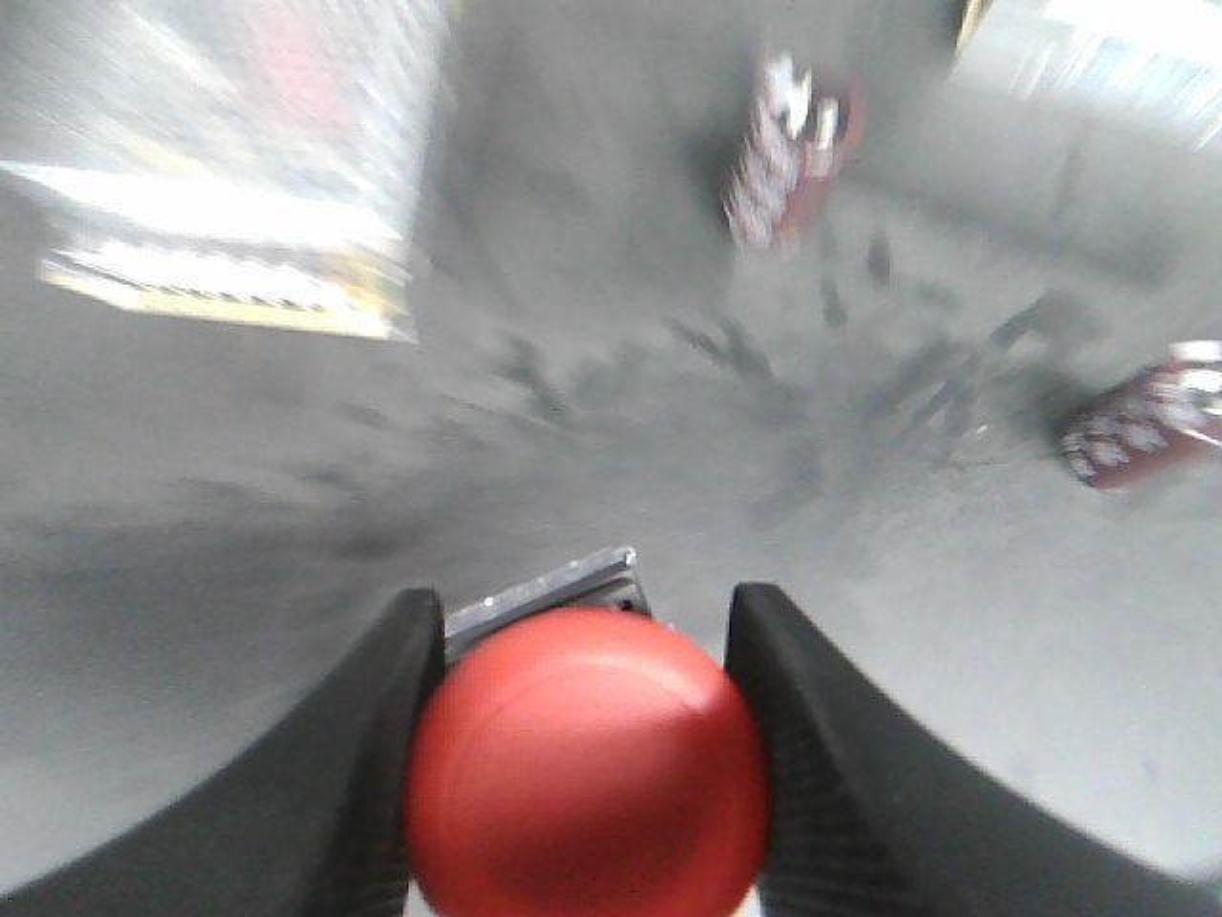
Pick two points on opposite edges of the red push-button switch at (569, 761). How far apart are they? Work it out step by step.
Physical span ≈ 3.6 cm
Edges: (411, 761), (764, 761)
Span in pixels = 764 − 411 = 353 px
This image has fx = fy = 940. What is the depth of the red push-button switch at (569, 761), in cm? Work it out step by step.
Distance = focal length × physical span / span in pixels = 940 × 3.6 / 353 = 9.6 cm
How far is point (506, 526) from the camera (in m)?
0.30
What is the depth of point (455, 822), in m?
0.09
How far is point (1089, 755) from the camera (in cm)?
28.3
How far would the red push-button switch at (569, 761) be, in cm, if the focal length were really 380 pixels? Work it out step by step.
Distance = focal length × physical span / span in pixels = 380 × 3.6 / 353 = 3.9 cm
